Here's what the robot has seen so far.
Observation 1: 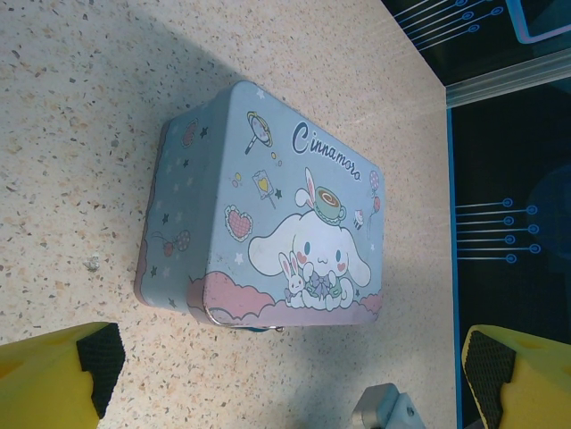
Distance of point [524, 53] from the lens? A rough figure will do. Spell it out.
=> Sixty-five centimetres.
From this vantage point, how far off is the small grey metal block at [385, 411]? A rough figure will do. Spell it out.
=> Twenty-four centimetres.
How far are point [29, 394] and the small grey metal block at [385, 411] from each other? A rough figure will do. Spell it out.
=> Twenty-three centimetres.
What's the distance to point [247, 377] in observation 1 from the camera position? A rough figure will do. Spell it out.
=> Twenty-seven centimetres.
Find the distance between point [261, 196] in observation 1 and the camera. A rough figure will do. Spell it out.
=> Nineteen centimetres.
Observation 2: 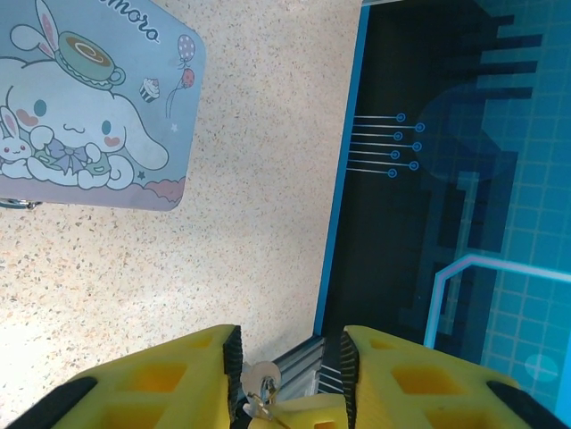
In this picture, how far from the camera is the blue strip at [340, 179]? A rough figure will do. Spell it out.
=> Seventy-three centimetres.
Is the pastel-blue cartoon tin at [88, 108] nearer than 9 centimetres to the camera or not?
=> No.
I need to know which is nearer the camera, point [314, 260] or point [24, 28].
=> Point [24, 28].
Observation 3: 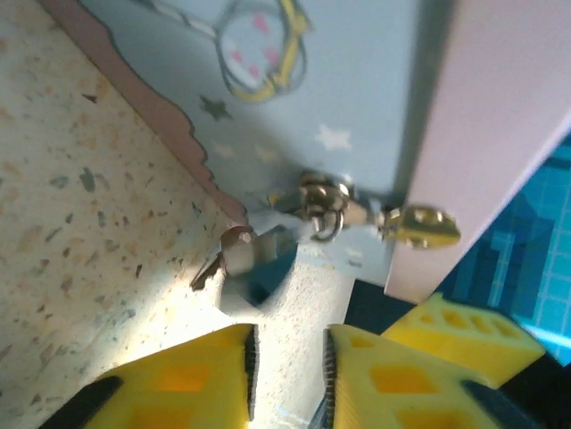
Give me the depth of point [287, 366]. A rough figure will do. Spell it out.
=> Twenty-eight centimetres.
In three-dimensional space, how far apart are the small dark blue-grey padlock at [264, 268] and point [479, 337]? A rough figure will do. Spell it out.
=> Eight centimetres.
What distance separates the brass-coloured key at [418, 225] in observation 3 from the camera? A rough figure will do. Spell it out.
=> Seven centimetres.
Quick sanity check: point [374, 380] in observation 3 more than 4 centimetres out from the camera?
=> Yes.
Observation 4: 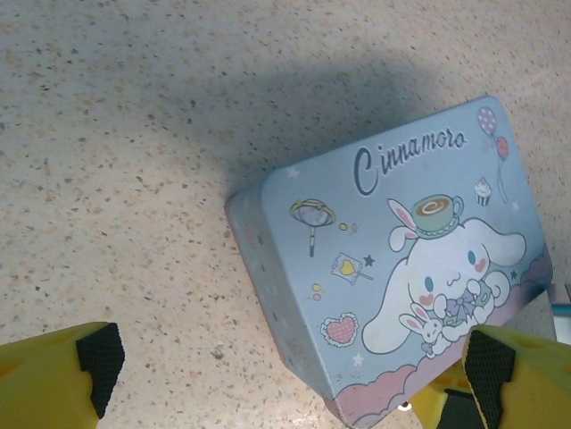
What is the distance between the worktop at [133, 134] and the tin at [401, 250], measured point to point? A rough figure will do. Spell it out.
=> Sixteen centimetres.
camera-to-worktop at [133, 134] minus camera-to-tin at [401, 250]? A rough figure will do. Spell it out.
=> Three centimetres.
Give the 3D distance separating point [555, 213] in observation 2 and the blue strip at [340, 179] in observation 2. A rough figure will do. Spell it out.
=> Thirty-seven centimetres.
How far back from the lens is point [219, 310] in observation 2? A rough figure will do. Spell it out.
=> Forty-three centimetres.
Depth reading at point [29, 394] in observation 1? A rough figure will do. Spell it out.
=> Six centimetres.
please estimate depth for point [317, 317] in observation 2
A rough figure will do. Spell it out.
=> Seventy-three centimetres.
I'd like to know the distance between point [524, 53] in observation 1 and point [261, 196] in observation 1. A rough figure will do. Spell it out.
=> Seventy-two centimetres.
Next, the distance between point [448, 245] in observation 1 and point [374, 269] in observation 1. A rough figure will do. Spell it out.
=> Forty-five centimetres.
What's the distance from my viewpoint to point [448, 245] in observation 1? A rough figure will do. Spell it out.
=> Sixty-six centimetres.
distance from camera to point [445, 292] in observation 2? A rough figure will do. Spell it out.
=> Sixty-three centimetres.
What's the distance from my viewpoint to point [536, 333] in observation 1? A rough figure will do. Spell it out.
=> Sixty-two centimetres.
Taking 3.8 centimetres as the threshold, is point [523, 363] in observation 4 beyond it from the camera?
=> Yes.
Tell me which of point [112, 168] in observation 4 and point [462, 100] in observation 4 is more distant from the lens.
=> Point [462, 100] in observation 4.
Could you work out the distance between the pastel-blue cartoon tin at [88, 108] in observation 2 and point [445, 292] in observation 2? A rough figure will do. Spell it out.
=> Sixty-three centimetres.
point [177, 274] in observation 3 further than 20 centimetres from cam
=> No.
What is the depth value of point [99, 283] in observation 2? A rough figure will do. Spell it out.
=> Twenty-nine centimetres.
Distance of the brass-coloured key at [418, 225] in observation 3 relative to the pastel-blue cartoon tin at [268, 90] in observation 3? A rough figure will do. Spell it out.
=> Four centimetres.
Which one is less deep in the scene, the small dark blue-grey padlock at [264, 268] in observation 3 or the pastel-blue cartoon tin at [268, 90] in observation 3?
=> The pastel-blue cartoon tin.
